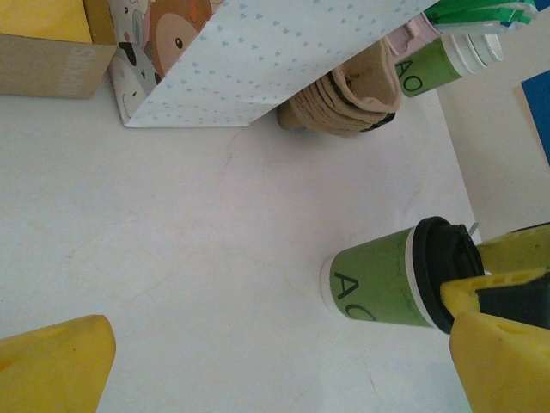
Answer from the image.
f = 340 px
Q1. Moving the cup which way, right or left, would make it less off-centre in the picture?
A1. Left

Q2. Splitting the image down the middle, would the right piece hold more or less of the cup than the left piece?
A2. More

Q3. Suppose a sheet of paper hides the photo's right half. Would most of the black lid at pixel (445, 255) be hidden?
A3. Yes

